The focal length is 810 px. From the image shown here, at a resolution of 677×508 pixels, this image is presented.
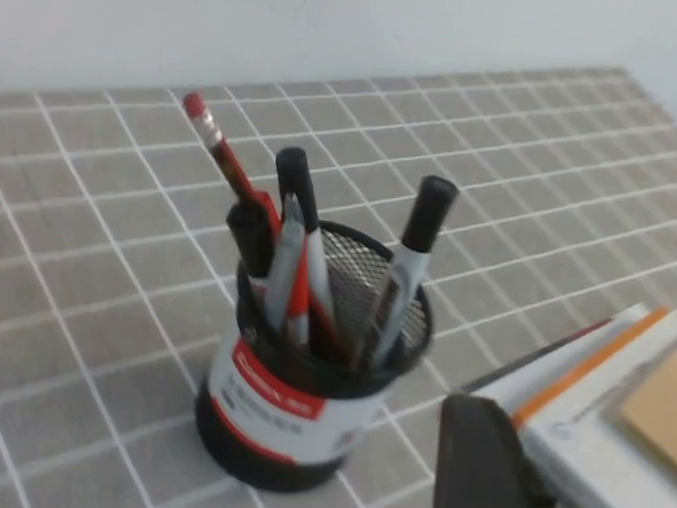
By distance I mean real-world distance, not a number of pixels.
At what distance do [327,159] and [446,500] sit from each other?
532mm

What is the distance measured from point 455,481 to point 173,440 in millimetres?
326

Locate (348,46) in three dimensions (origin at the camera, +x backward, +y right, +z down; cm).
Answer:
(-66.9, 0.8, -16.9)

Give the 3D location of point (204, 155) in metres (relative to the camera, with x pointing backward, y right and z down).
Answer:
(-0.557, -0.092, -0.068)

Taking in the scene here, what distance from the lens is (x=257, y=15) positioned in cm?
59.7

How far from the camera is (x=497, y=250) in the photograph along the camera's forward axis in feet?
1.95

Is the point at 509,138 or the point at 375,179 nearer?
the point at 375,179

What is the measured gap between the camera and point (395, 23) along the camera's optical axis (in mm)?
679

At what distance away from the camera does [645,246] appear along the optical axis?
665mm

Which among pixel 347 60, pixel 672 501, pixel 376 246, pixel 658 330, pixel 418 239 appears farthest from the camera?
pixel 347 60

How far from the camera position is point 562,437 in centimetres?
44.4

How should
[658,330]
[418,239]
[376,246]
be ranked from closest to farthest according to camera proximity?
[418,239]
[376,246]
[658,330]

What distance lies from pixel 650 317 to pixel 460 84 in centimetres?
30.4

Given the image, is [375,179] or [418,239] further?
[375,179]

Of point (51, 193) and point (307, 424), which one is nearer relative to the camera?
point (307, 424)

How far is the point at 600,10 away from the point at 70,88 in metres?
0.52

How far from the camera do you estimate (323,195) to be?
0.57m

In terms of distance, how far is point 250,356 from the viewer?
1.120ft

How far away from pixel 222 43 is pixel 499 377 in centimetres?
31.0

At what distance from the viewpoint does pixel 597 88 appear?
852mm

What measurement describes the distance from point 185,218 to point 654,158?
484 millimetres

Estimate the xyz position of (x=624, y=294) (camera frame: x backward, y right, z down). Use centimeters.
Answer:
(-60.8, 20.9, 3.0)

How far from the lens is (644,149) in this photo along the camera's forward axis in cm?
78.9
